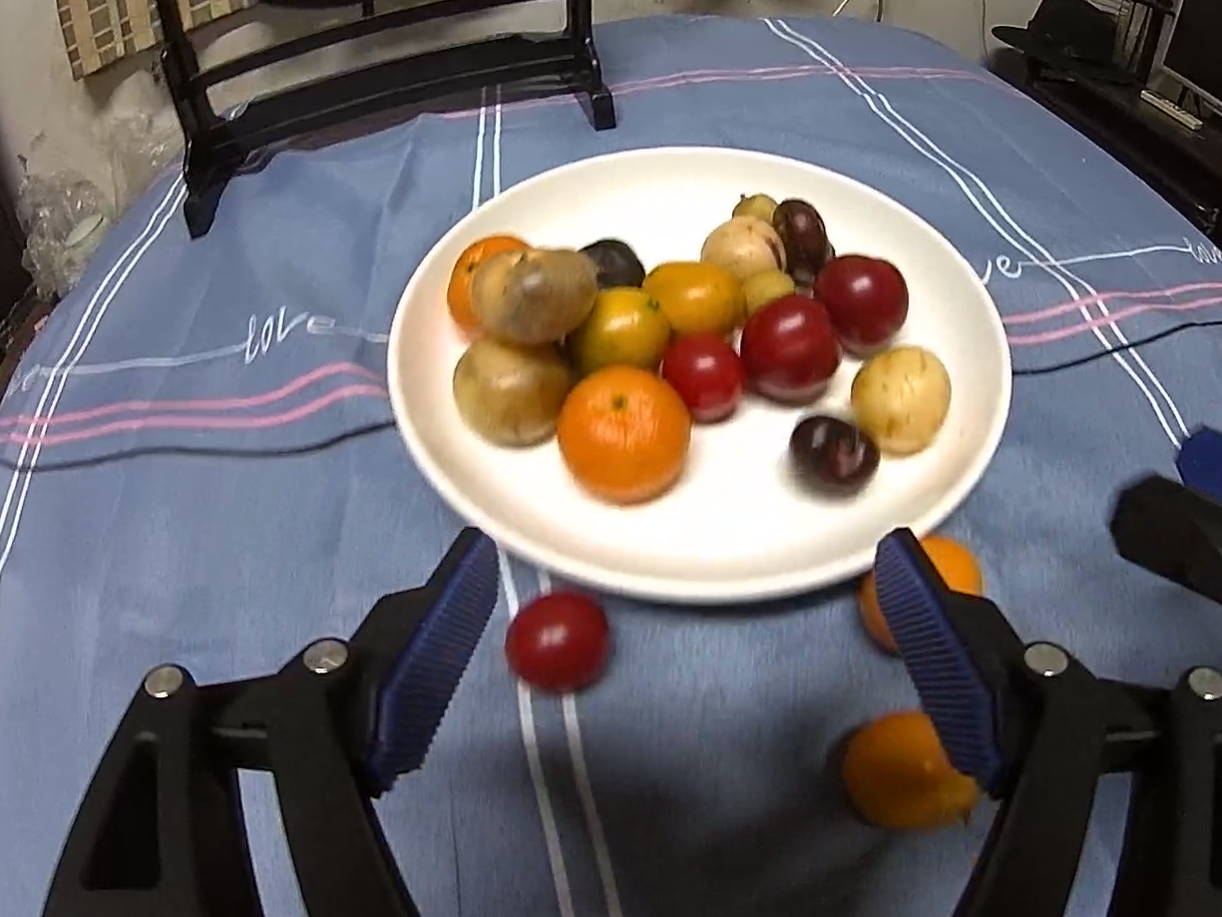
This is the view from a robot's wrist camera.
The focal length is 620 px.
Input: Would moving the oval dark plum at (801, 236) leftward in the camera view bring it horizontally closer to the red fruit at (557, 641)?
[1] yes [2] no
Output: [1]
Input: Which is horizontally closer to the left edge of the image, the red fruit at (557, 641) or the oval dark plum at (801, 236)?
[1] the red fruit [2] the oval dark plum
Output: [1]
